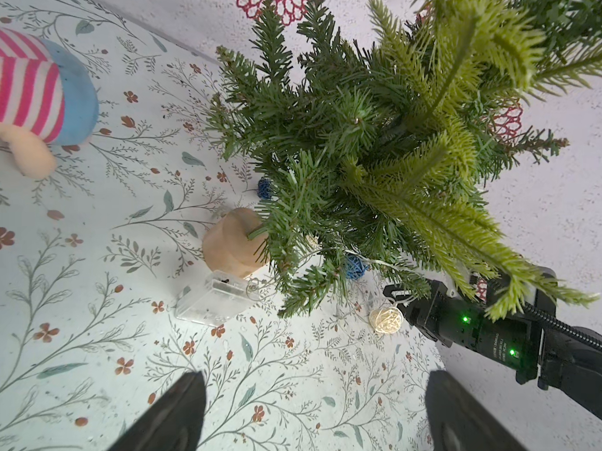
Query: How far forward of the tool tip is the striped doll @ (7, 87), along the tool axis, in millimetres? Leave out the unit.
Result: 178
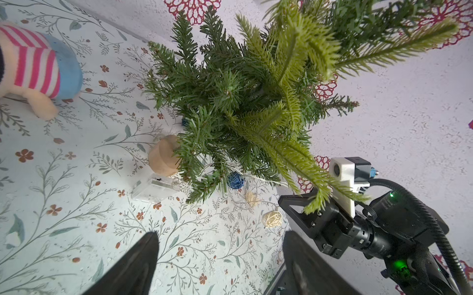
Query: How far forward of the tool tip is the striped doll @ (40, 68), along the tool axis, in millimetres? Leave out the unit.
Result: 176
